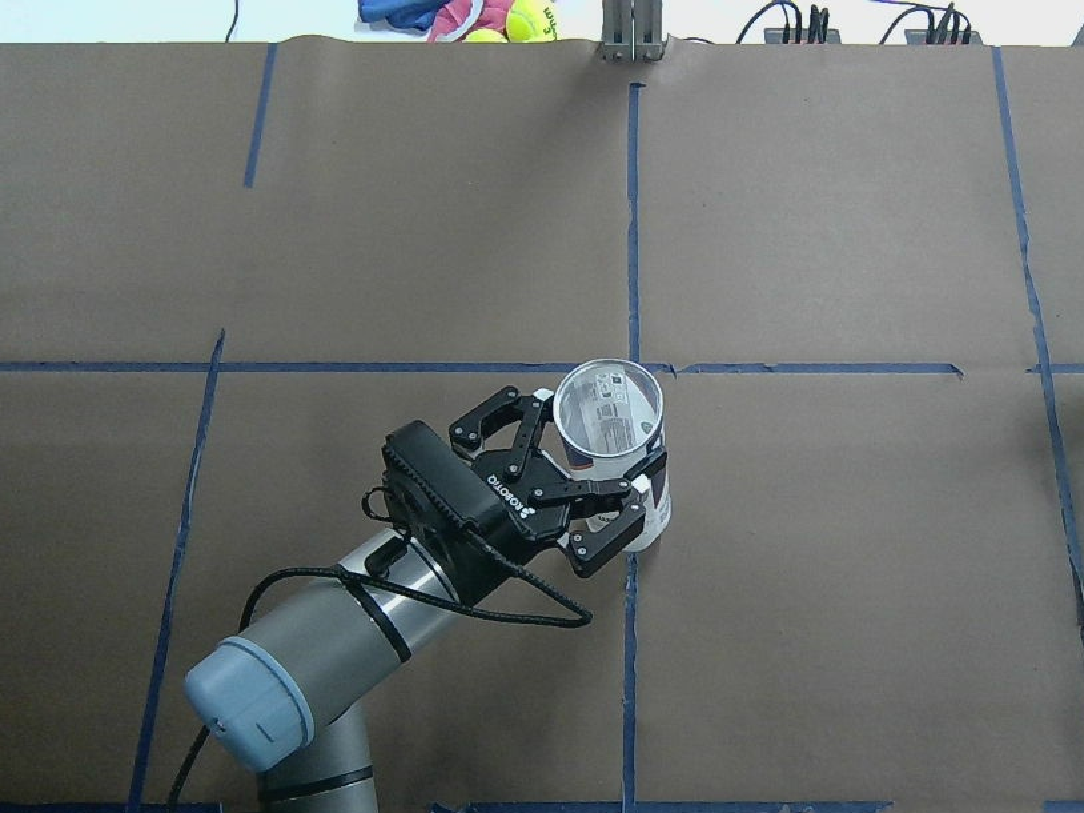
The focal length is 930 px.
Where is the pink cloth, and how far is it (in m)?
(494, 13), 1.154 m
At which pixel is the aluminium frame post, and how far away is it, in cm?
(630, 28), 99.1 cm
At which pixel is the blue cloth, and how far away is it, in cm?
(405, 16), 117.7 cm
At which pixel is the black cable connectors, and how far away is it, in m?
(948, 27), 1.124 m
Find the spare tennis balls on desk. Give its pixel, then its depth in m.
(528, 20), 1.112 m
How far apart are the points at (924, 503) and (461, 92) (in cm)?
65.9
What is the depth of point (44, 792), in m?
0.75
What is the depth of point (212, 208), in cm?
95.7
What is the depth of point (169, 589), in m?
0.82
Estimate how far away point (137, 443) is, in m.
0.86
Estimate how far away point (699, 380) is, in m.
0.89
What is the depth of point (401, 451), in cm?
53.9
